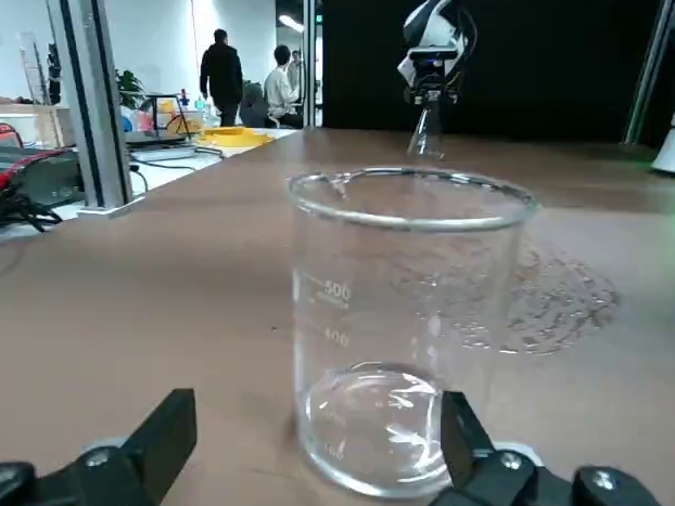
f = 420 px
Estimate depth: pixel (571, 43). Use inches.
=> 55.5 inches
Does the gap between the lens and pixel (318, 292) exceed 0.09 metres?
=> yes
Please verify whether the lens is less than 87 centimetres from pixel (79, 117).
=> yes
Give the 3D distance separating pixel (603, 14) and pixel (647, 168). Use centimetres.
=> 73.1 centimetres
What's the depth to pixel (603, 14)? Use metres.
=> 1.370 metres
